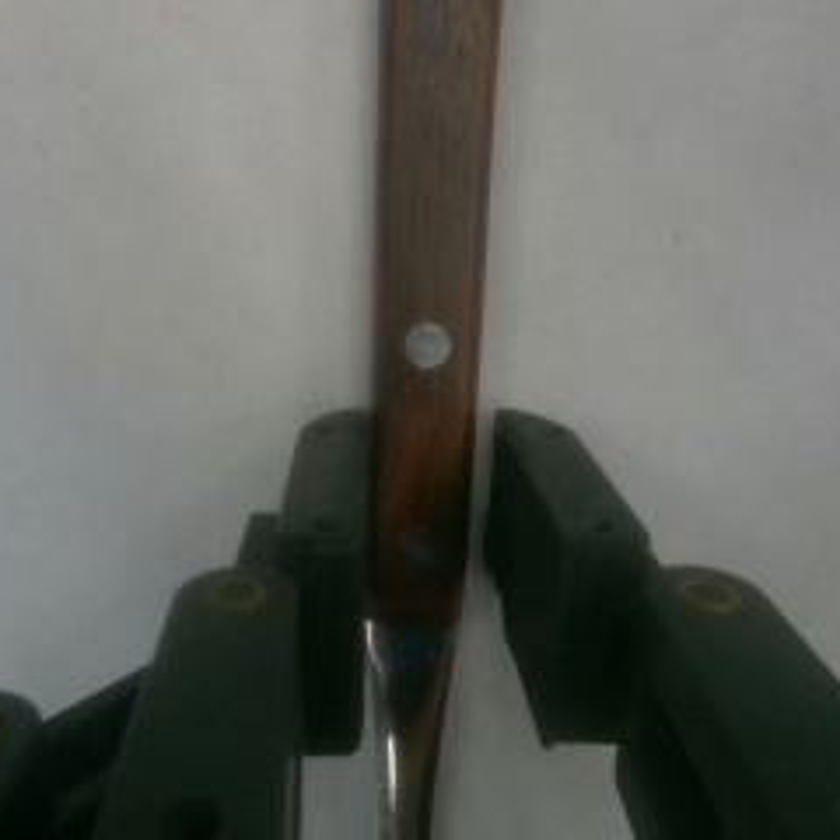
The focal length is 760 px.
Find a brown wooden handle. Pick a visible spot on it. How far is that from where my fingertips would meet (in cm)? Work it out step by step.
Where the fingertips would meet: at (423, 465), depth ≈ 11.2 cm
Brown wooden handle: at (439, 61), depth ≈ 8.2 cm
Ahead = object depth − fingertip depth = 8.2 − 11.2 = -3.0 cm
Right of the fingertips ≈ -0.1 cm
Down from the fingertips ≈ -4.5 cm
Total distance = √(ahead² + right² + down²) = √((-3.0)² + (-0.1)² + (-4.5)²) = 5.4 cm
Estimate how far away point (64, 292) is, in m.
0.11
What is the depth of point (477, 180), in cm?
8.4
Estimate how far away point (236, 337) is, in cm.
11.0
